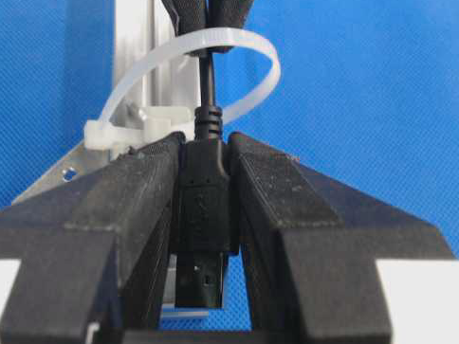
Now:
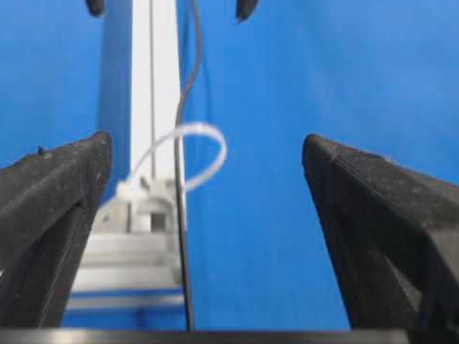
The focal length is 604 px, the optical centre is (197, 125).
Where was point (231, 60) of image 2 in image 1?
out of view
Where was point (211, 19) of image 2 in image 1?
out of view
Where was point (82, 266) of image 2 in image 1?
hidden
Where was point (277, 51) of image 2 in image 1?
out of view
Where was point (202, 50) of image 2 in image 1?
out of view
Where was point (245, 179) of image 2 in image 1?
[300, 91]
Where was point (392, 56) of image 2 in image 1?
out of view
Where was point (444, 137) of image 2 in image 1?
out of view
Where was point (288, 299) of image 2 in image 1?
hidden
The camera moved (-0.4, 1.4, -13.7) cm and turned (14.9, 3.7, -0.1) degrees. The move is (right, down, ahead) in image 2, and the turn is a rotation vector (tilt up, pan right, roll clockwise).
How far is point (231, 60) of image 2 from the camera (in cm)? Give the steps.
In image 1: out of view, so can't triangulate
Depth ≈ 43.0 cm
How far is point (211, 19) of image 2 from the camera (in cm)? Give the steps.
In image 1: out of view, so can't triangulate
Depth ≈ 45.7 cm
